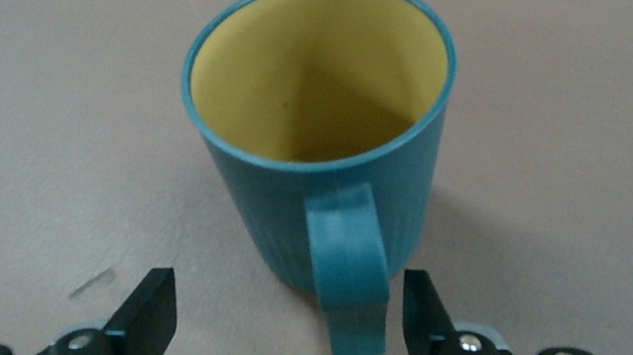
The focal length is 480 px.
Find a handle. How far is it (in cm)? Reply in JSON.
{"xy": [346, 240], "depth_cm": 11.5}
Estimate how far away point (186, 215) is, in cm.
22.4
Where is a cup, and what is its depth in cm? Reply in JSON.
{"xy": [318, 80], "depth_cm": 20.5}
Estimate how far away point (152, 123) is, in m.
0.263
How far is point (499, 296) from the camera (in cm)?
18.6
